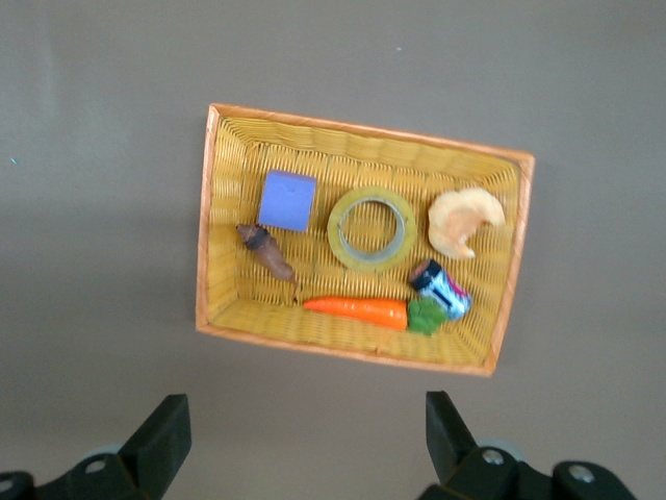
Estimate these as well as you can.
The way the yellow tray near (x=246, y=306) must go, vertically in the frame, to land at the purple cube near (x=287, y=197) is up.
In the image, the tape is, relative to the yellow tray near (x=246, y=306), on the right.
The gripper is, relative to the purple cube near (x=287, y=197) in this image, on the right.
